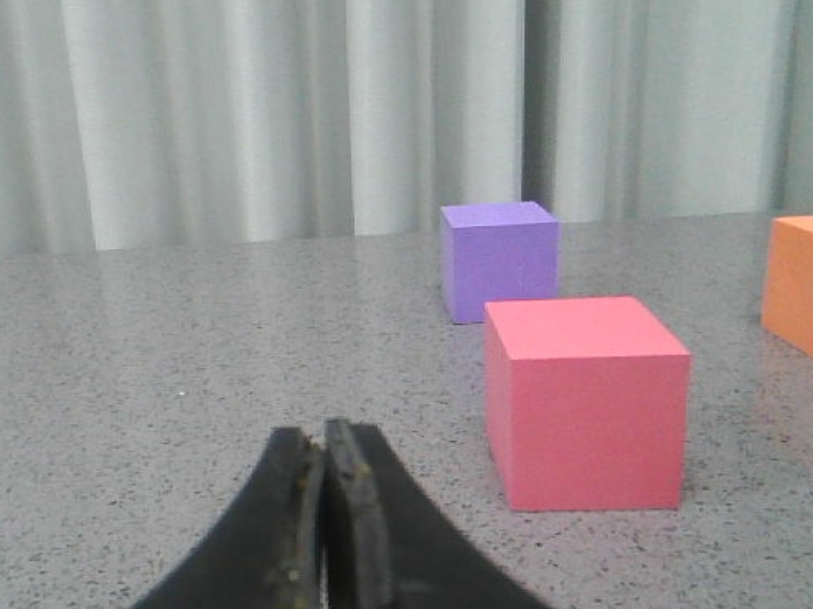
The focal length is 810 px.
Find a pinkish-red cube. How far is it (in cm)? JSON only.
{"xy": [586, 373], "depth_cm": 27.7}
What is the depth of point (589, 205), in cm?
71.4
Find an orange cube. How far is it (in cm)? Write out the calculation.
Position in the image: (805, 294)
Edge pixels: (804, 217), (804, 352)
Span in pixels = 352 − 217 = 135 px
Real span ≈ 6.9 cm
Distance from the camera = focal length × real span ÷ span in pixels = 810 × 6.9 ÷ 135 = 41.4 cm
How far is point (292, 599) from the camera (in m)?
0.073
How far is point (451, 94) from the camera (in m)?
0.700
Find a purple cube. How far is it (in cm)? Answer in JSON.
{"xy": [497, 245], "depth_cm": 47.0}
